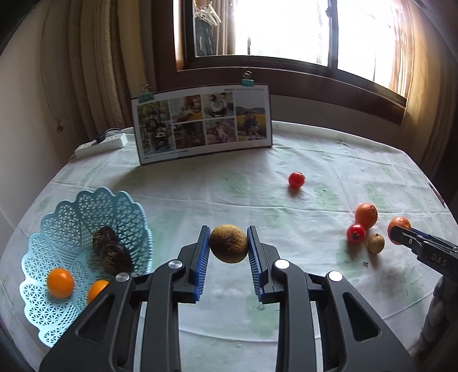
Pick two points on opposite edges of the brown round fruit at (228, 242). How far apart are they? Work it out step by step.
Actual span ≈ 2.7 cm
Opposite edges: (228, 224), (228, 263)
Apparent span = 263 - 224 = 39 px
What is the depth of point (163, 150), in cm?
34.0
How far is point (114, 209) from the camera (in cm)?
19.5
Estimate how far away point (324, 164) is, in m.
0.329
